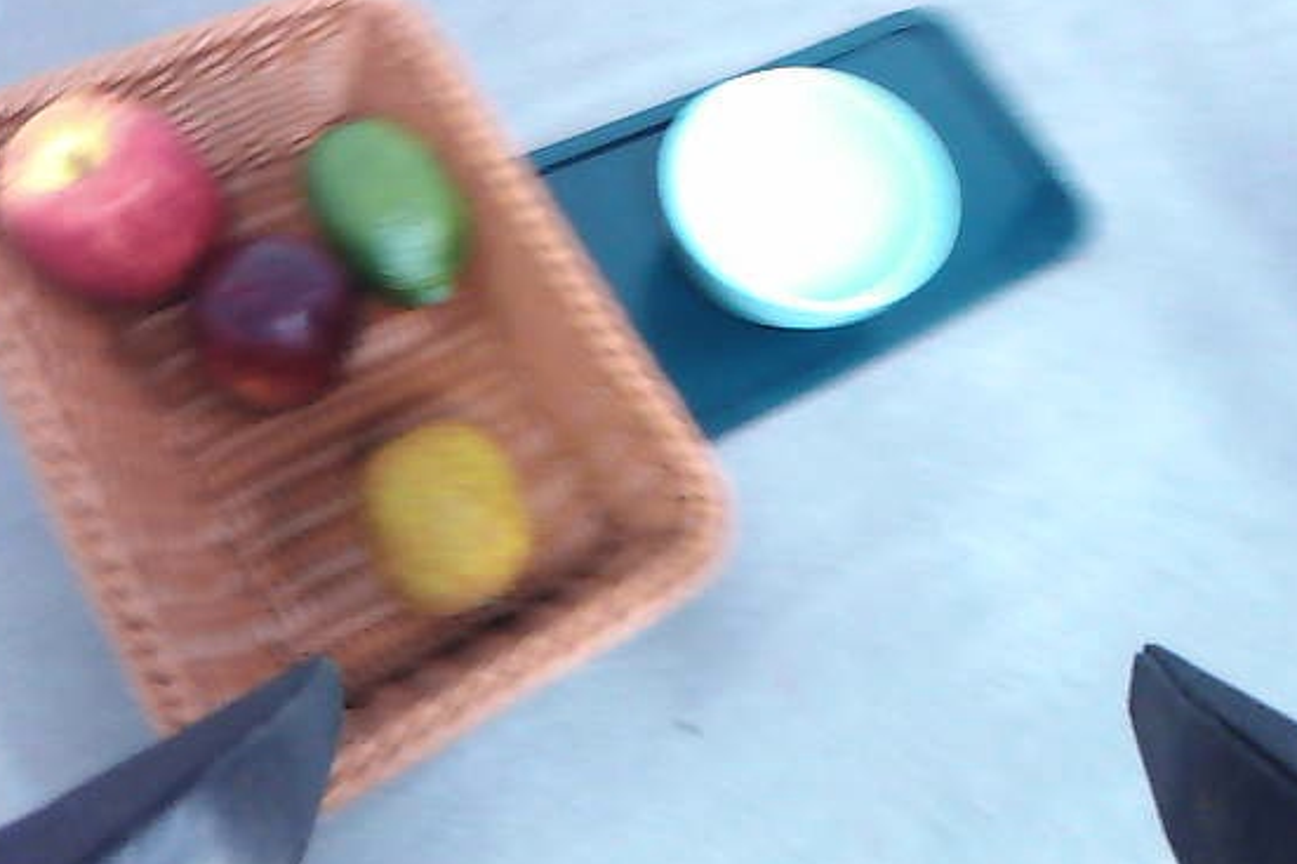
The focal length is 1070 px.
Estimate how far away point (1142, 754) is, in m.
0.120
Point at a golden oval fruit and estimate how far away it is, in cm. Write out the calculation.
Position in the image: (448, 514)
Edge pixels: (416, 427), (477, 608)
Span in the image = sqrt((477 - 416)^2 + (608 - 427)^2) = 191 px
Physical span: about 6.8 cm
Depth = focal length * physical span / span in the image = 1070 * 6.8 / 191 = 38.1 cm
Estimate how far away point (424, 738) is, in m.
0.341
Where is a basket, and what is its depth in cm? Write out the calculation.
Position in the image: (184, 542)
Edge pixels: (52, 515), (562, 220)
Span in the image = sqrt((562 - 52)^2 + (515 - 220)^2) = 589 px
Physical span: about 20.2 cm
Depth = focal length * physical span / span in the image = 1070 * 20.2 / 589 = 36.7 cm
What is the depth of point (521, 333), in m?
0.437
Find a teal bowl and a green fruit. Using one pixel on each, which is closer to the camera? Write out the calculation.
Teal bowl: at (808, 196), depth: about 50.6 cm
Green fruit: at (387, 210), depth: about 40.7 cm
Compare the depths: 40.7 < 50.6
Closer to the camera: green fruit
